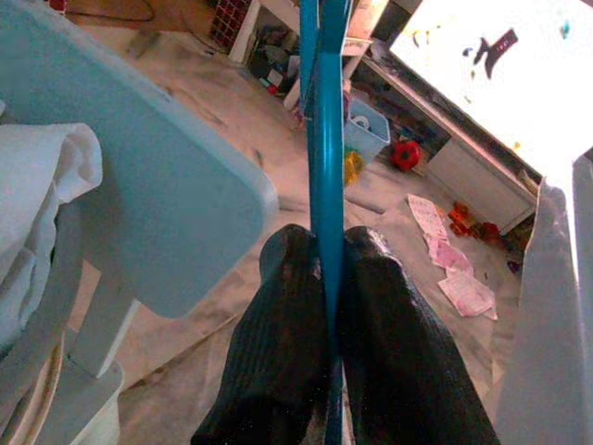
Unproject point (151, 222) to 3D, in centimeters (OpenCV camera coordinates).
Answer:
(-12.5, 0.2, 32.4)

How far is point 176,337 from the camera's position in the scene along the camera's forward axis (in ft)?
2.820

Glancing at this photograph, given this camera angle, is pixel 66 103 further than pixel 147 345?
No

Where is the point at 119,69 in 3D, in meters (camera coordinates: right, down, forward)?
(-0.142, -0.123, 0.301)

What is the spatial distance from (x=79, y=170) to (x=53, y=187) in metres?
0.022

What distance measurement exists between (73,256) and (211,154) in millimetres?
118

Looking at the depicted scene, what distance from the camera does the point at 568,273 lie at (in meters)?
0.230

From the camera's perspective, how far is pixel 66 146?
254mm

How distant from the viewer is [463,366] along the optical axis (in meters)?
0.062

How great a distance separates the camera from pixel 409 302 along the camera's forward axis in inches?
2.59

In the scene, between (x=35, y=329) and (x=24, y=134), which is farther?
(x=24, y=134)

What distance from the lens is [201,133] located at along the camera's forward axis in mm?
297

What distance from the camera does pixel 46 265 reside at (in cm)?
22.2

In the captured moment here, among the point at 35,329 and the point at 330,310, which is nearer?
the point at 330,310

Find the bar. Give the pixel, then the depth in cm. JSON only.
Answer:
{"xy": [321, 139], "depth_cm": 8.4}

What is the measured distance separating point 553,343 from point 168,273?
293 millimetres

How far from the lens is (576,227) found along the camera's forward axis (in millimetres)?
293

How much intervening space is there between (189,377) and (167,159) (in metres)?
0.674
